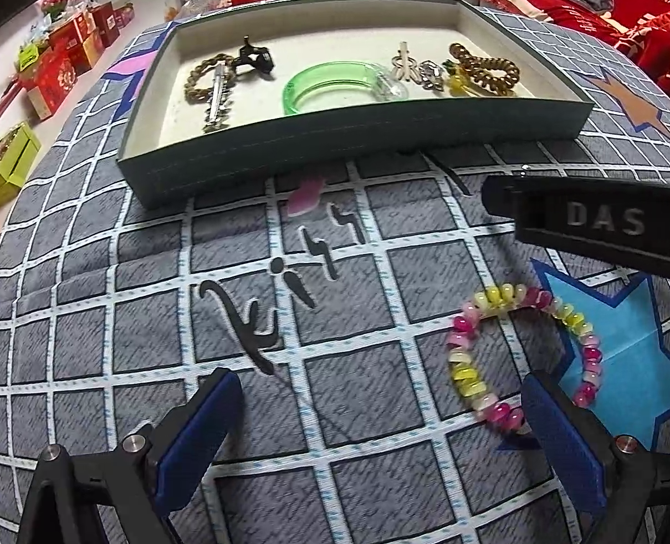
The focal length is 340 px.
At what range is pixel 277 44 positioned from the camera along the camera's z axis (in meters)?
0.251

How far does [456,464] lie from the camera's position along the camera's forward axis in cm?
10.2

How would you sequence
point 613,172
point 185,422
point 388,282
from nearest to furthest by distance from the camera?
point 185,422 → point 388,282 → point 613,172

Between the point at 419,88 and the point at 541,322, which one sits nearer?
the point at 541,322

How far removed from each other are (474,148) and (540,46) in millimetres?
272

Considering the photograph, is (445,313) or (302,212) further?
(302,212)

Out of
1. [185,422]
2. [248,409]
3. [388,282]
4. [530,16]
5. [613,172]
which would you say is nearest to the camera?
[185,422]

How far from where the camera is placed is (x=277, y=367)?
0.402ft

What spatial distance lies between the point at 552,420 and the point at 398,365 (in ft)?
0.194

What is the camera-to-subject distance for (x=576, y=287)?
13.4 centimetres

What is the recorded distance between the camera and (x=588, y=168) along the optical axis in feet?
0.576

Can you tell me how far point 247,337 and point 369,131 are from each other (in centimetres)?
11.0

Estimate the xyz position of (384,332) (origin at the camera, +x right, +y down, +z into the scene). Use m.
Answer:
(0.019, 0.023, 0.128)

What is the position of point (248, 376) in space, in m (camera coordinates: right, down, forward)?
(-0.033, 0.039, 0.121)

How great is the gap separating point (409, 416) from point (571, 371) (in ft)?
0.240

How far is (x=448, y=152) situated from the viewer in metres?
0.178

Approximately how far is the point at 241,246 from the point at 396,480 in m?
0.114

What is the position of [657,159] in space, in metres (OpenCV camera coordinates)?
(0.284, -0.104, 0.191)

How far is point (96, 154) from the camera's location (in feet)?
0.634

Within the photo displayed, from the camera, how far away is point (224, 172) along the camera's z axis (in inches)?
6.19

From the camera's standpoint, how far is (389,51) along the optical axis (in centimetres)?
24.0

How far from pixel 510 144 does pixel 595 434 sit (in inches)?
7.05

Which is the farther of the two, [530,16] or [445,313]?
[530,16]
